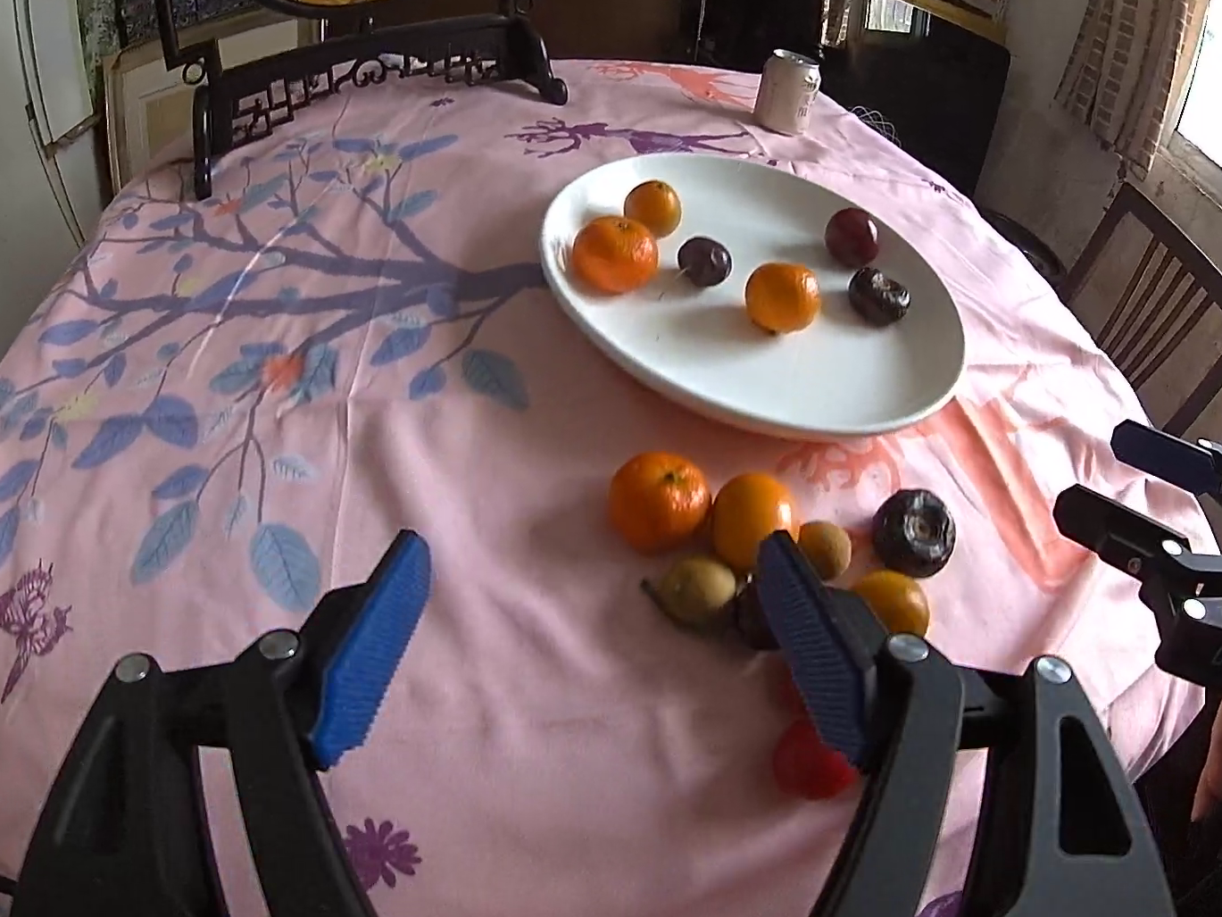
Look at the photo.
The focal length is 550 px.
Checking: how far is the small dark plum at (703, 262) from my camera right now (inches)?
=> The small dark plum at (703, 262) sits about 11 in away.
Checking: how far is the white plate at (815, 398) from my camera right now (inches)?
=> The white plate at (815, 398) sits about 10 in away.
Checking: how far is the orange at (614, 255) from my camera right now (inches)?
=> The orange at (614, 255) sits about 11 in away.
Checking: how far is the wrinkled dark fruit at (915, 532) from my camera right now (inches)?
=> The wrinkled dark fruit at (915, 532) sits about 8 in away.
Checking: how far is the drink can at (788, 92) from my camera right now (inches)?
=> The drink can at (788, 92) sits about 20 in away.
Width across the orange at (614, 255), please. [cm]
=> Roughly 5 cm.
